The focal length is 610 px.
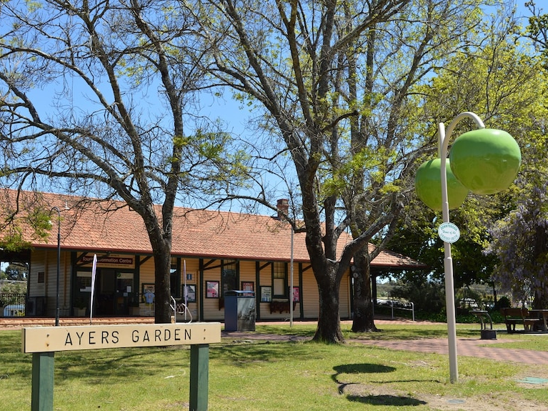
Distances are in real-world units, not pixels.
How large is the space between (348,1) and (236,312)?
10361 mm

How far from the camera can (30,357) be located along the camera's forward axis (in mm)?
11816

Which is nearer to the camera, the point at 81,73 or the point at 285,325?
the point at 81,73

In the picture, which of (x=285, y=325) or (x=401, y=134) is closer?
(x=401, y=134)

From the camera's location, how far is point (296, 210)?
15.1 meters

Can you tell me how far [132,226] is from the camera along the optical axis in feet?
88.8

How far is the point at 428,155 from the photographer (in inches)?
553

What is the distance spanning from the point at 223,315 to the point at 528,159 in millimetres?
17192

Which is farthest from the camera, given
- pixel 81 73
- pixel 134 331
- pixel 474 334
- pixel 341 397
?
pixel 474 334

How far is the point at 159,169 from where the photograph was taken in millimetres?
12285

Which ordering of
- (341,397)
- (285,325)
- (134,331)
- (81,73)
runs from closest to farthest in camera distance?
(134,331) < (341,397) < (81,73) < (285,325)

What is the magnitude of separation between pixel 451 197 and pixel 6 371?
7743mm

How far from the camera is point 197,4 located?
43.5 ft

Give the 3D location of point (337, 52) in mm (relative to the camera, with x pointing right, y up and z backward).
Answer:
(1434, 3448, -13683)

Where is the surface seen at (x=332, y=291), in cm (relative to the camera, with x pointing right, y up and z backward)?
(144, -211, -1494)

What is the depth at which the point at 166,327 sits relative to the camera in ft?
21.6

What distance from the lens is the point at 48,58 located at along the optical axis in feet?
41.0

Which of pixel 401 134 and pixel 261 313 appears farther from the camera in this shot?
pixel 261 313

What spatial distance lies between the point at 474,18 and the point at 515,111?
2.70 m

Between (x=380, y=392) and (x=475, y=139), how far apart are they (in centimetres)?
380

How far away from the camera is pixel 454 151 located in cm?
716

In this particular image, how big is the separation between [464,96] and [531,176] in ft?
16.4

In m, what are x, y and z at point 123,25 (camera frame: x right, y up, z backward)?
(-3.22, 3.85, -12.91)
